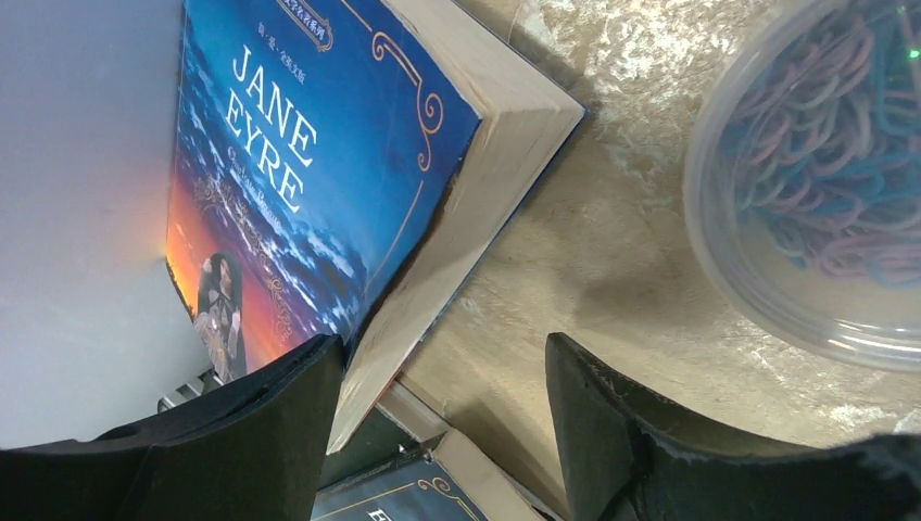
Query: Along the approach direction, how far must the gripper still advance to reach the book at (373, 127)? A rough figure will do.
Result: 2 centimetres.
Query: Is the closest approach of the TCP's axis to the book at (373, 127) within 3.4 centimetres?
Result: No.
